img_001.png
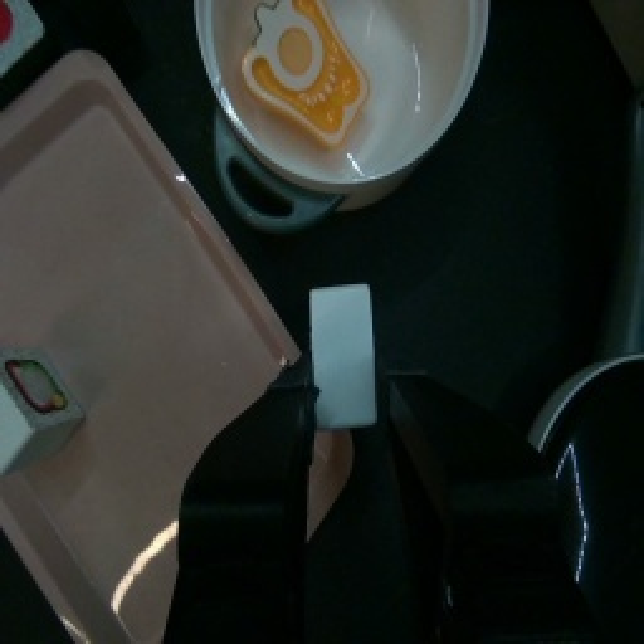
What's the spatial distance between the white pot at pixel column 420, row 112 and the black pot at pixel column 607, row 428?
Roughly 14.5 centimeters in a straight line.
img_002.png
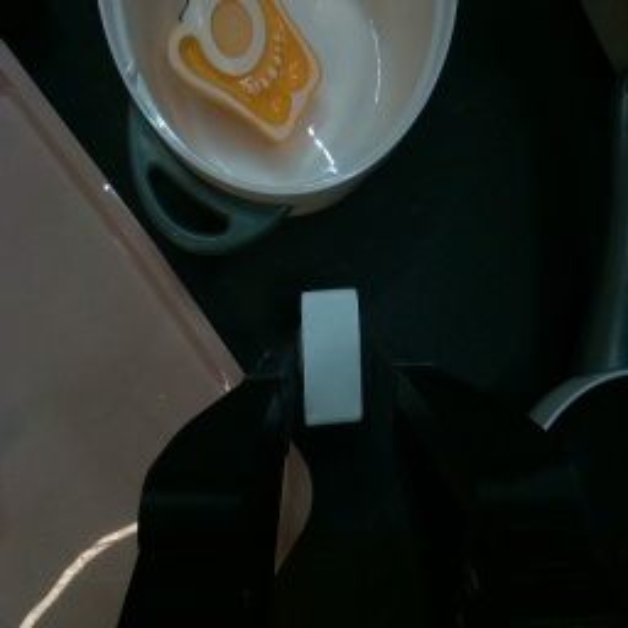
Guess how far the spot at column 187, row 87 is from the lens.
Close to 15.2 centimeters.
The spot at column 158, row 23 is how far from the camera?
Depth: 14.4 centimeters.
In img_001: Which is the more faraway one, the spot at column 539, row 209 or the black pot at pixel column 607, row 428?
I think the spot at column 539, row 209.
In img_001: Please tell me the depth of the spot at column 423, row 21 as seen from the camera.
Approximately 19.6 centimeters.
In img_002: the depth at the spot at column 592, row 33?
Its depth is about 19.8 centimeters.
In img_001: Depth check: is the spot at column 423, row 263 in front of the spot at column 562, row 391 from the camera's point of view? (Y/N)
N.
